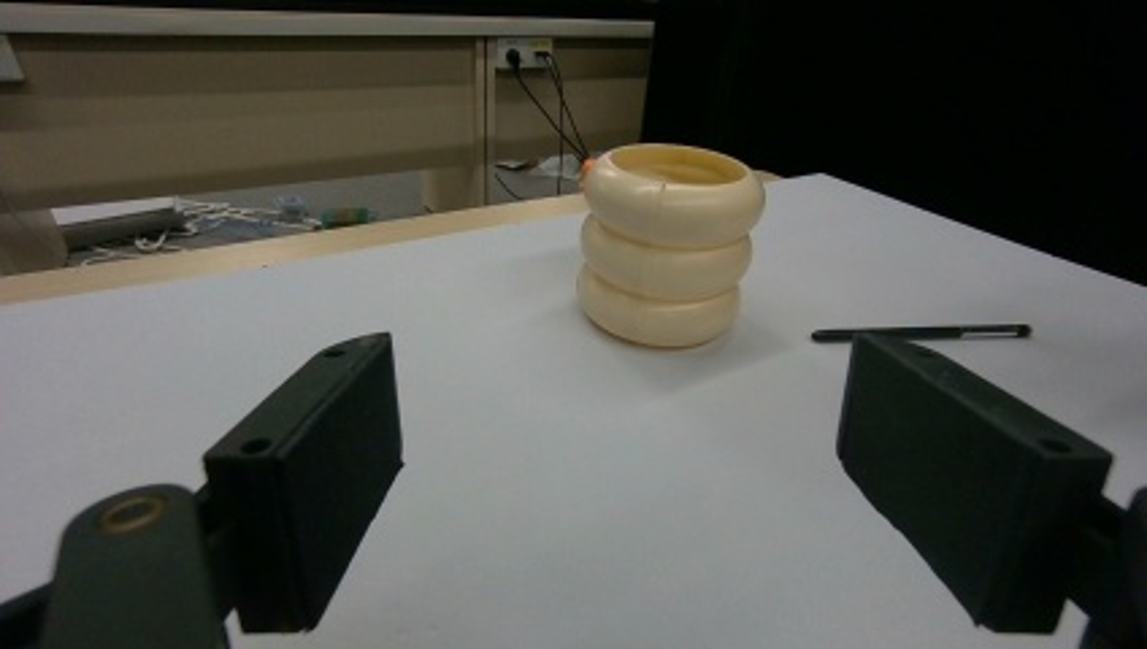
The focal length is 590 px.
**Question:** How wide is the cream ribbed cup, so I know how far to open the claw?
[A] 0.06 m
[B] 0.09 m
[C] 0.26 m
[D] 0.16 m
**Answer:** B

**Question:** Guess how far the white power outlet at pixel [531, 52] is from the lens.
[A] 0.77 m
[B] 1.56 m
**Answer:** B

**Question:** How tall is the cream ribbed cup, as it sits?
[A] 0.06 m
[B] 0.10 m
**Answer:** B

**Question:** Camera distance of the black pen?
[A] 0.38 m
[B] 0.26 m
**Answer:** A

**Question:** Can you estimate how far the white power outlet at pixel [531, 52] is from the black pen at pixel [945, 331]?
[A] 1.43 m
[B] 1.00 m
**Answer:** A

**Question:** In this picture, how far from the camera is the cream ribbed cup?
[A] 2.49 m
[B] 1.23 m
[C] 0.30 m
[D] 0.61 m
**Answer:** C

